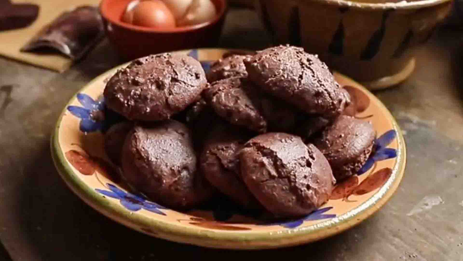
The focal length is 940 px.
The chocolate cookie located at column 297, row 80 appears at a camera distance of 68.3 cm.
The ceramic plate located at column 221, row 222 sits 67.8 cm from the camera.
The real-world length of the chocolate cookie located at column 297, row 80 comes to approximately 8.0 cm.
